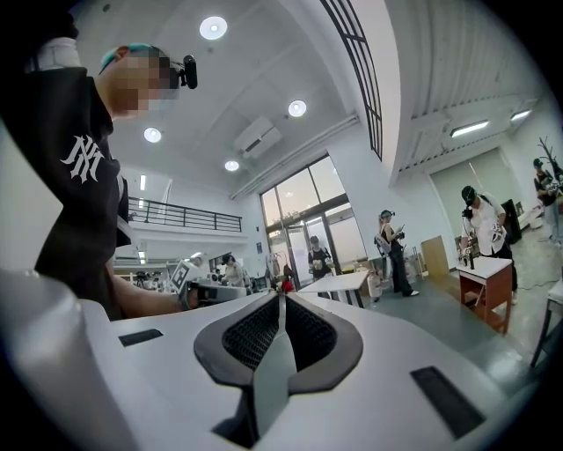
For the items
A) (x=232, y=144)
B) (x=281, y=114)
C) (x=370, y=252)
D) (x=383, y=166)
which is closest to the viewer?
(x=383, y=166)

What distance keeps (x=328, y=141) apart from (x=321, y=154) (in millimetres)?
531

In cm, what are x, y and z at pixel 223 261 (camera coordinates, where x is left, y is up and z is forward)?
(124.5, -71.0, 261.2)

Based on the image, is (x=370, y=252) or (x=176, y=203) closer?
(x=370, y=252)

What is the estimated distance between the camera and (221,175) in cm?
566.2

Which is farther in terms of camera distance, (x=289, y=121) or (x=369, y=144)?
(x=289, y=121)

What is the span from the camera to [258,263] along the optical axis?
519.6 cm

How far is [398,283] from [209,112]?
664.2 centimetres

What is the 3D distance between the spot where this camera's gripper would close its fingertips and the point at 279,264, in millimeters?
4798

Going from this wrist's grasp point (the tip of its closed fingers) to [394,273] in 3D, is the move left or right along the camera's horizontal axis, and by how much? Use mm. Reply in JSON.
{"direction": "right", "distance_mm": 2178}

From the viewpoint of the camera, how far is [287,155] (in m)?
4.39

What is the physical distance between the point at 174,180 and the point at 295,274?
5.79m

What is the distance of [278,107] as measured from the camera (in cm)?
352.7

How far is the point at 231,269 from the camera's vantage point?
2.56 m

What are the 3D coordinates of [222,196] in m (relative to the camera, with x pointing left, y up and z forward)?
(2.737, 1.378, 5.666)

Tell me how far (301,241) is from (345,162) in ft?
9.86

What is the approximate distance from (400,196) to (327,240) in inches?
97.37

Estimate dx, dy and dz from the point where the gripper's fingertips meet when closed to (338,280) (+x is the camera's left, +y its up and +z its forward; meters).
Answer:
(-0.697, -0.607, 1.412)

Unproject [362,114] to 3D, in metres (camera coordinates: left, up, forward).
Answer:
(-2.219, 3.103, 2.696)

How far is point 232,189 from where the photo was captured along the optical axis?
6.08m

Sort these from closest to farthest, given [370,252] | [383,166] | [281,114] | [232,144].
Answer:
[383,166] → [370,252] → [281,114] → [232,144]

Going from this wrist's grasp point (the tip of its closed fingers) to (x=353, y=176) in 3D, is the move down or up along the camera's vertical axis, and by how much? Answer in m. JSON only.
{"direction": "up", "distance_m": 1.567}

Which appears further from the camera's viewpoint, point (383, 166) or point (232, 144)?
point (232, 144)

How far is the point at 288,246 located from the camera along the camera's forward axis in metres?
4.85

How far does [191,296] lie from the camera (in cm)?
23.0

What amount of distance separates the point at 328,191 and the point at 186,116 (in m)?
5.29

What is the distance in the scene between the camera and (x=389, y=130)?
4.961 feet
